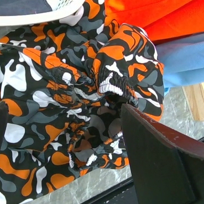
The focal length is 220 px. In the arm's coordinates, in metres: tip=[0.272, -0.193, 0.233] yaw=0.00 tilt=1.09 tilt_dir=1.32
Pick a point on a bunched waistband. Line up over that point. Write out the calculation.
Bunched waistband: at (115, 83)
Spot straight below the gripper: (25, 109)
Offset right in the image ≈ 0.074 m
Offset up in the image ≈ 0.027 m
Image right, in the arm's axes = (cos(yaw), sin(yaw)) = (cos(0.00), sin(0.00)) = (1.000, 0.000)
Image up, in the arm's axes = (-sin(yaw), cos(yaw)) = (0.000, 1.000)
Move = offset right × image right + offset up × image up = 0.074 × (1.000, 0.000) + 0.027 × (0.000, 1.000) = (0.074, 0.027) m
Goal = tip + move = (0.272, -0.193) + (0.074, 0.027) = (0.346, -0.166) m
Distance to move = √(0.074² + 0.027²) = 0.079 m
Lined up before the move (within 0.02 m)? 0.079 ≥ 0.02, so no
